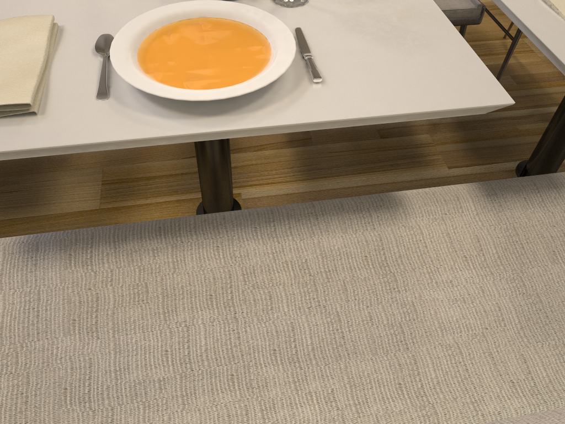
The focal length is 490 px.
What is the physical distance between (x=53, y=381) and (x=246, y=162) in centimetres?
111

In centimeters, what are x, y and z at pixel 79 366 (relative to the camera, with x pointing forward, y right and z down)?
(80, -33, 28)

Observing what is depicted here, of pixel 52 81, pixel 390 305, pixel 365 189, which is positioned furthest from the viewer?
pixel 365 189

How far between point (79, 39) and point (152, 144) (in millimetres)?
305

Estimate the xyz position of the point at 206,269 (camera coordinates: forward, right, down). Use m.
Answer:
(0.89, -0.14, 0.14)

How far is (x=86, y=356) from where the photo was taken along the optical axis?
2.64 feet

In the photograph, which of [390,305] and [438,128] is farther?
[438,128]

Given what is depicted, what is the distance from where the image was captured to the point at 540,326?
0.89 metres

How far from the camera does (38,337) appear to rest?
0.81 metres

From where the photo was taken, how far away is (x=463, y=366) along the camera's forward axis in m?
0.84

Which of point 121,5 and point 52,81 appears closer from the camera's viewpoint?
point 52,81

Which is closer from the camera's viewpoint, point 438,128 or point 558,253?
point 558,253

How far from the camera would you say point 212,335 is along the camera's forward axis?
0.84 meters

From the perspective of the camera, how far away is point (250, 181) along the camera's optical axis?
1726mm

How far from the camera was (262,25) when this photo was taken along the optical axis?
914 millimetres

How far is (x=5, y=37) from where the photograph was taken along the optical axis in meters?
0.87

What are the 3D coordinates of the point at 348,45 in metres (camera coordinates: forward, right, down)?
(0.93, 0.13, -0.28)

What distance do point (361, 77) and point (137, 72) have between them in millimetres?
381

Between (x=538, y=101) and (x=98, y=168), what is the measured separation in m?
1.82

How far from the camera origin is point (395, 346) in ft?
2.79

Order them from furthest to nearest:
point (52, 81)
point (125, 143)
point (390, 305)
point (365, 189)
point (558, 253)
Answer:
point (365, 189) → point (558, 253) → point (390, 305) → point (52, 81) → point (125, 143)

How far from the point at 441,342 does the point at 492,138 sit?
1.29 m

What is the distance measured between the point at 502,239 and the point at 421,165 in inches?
34.2
